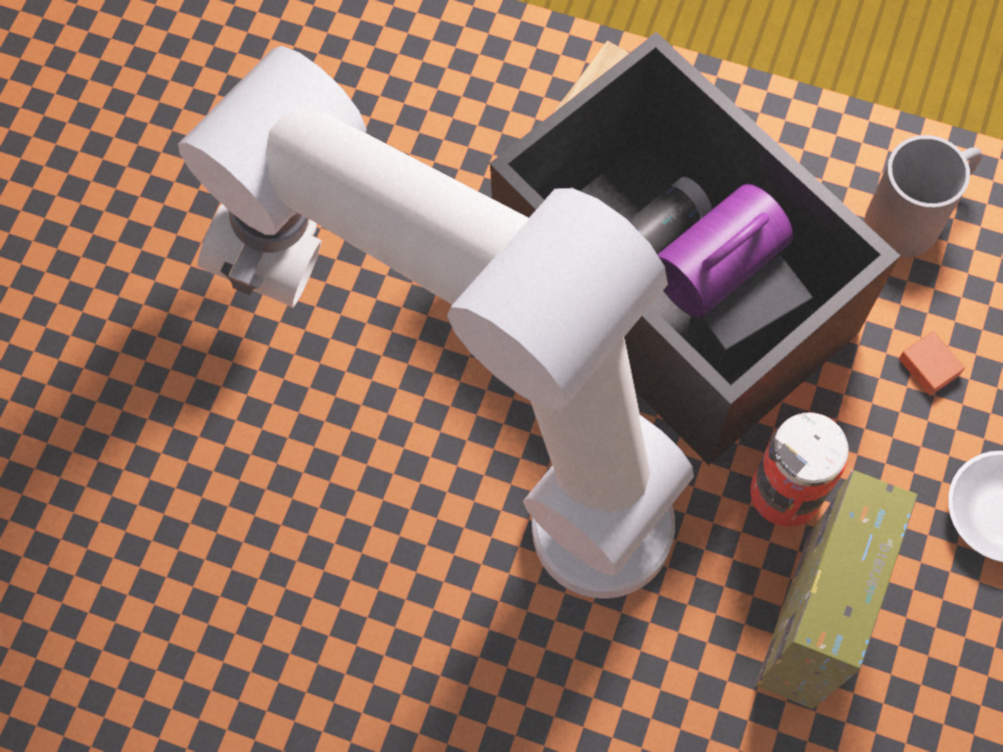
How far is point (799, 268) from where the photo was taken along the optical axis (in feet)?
4.565

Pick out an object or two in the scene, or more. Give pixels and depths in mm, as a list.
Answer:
- mug (923,181): 1428 mm
- jar (799,469): 1216 mm

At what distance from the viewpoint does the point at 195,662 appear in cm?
131.0

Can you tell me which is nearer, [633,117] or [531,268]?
[531,268]

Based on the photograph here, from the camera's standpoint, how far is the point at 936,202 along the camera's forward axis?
4.702 ft

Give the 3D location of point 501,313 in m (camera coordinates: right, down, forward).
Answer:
(0.000, -0.038, 0.891)

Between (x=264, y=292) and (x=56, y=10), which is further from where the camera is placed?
(x=56, y=10)

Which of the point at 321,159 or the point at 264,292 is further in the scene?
the point at 264,292

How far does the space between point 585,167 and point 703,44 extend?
121.5cm

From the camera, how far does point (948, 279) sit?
1.423 m

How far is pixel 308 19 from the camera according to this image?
5.074ft

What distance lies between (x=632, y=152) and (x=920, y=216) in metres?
0.293

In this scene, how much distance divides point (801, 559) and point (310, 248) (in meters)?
0.514

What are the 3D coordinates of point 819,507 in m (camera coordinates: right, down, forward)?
(0.282, 0.117, 1.306)

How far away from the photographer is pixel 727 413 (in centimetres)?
122.7

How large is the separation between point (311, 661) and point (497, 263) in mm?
530

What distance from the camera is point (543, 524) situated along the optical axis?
123.3 cm

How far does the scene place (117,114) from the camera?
4.959ft
